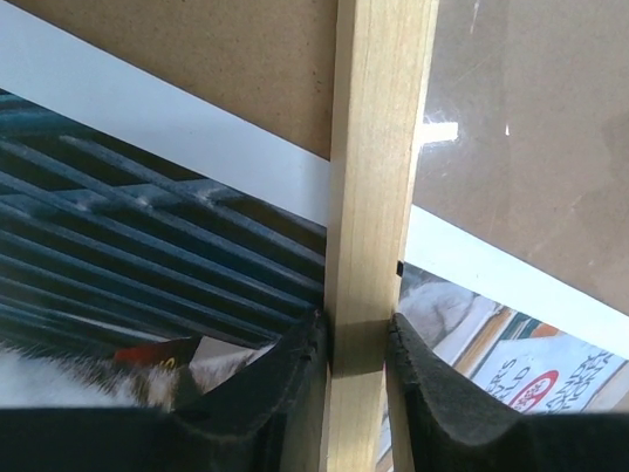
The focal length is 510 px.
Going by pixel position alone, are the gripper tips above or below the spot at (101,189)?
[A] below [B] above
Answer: A
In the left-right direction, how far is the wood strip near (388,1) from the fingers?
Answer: 0.8 cm to the right.
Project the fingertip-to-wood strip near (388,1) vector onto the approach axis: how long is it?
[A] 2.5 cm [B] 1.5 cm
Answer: A
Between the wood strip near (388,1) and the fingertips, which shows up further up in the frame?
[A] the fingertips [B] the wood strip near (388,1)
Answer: B
